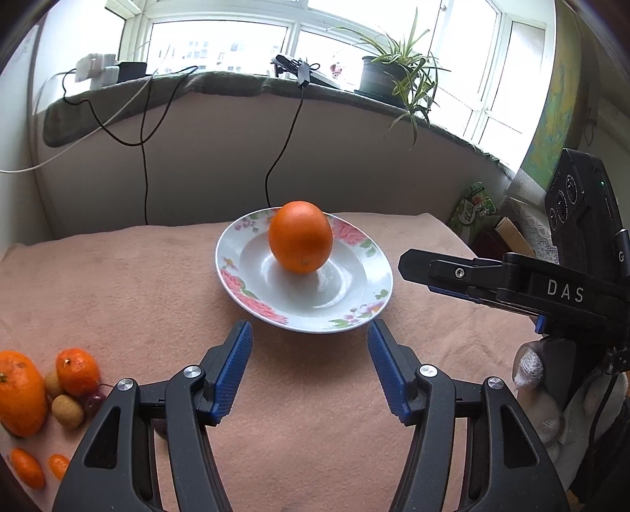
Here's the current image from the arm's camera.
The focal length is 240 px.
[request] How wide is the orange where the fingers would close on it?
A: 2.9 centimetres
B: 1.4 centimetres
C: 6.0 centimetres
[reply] C
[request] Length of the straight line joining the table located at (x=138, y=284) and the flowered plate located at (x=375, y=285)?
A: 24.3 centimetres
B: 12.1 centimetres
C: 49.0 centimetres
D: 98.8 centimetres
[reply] A
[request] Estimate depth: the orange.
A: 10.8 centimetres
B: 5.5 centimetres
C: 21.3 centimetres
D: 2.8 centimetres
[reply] C
